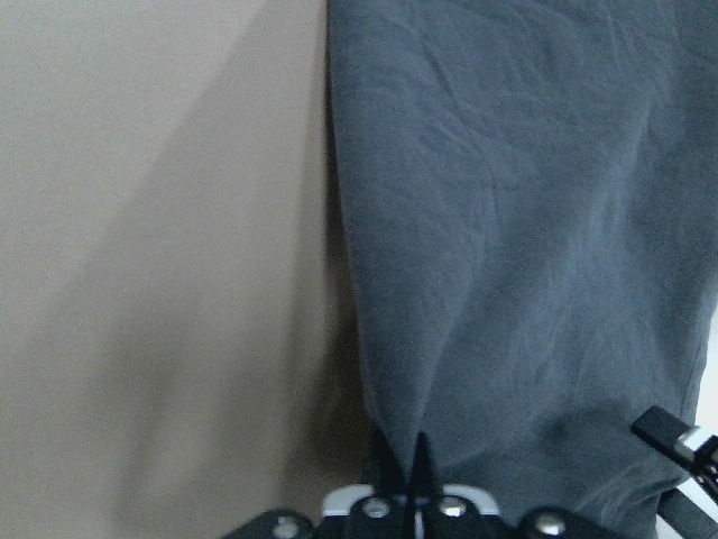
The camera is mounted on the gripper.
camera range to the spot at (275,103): 0.169 m.
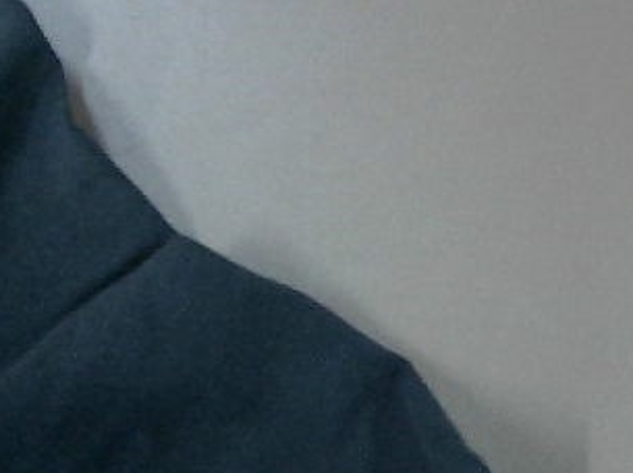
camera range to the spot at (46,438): 0.192 m.
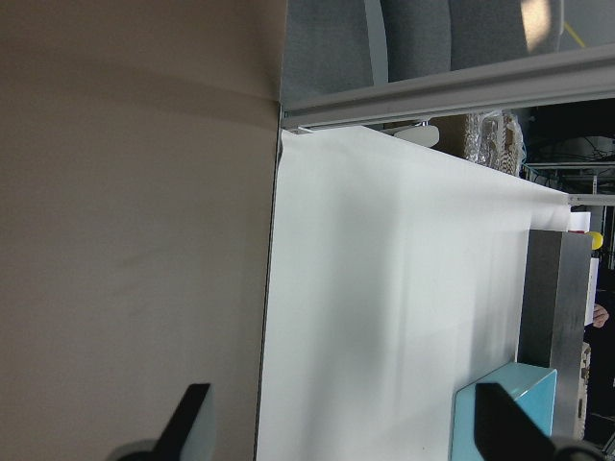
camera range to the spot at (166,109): 0.405 m.
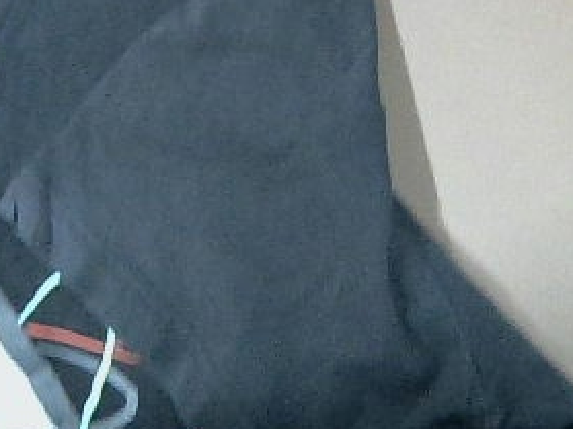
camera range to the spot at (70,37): 0.419 m.
